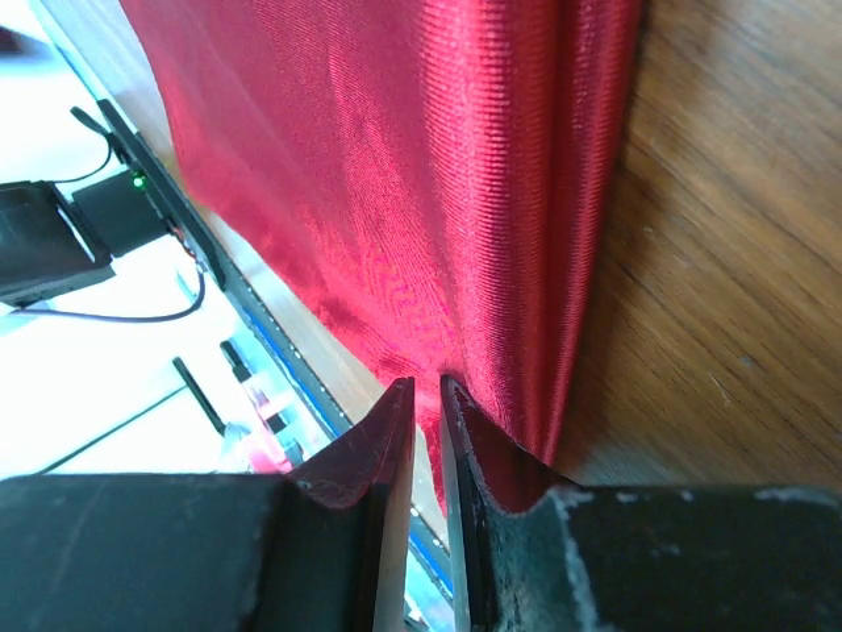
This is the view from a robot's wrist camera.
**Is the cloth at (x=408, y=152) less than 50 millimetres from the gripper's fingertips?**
No

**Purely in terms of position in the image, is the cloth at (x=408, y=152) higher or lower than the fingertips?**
Higher

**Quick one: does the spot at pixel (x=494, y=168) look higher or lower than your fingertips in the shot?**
Higher

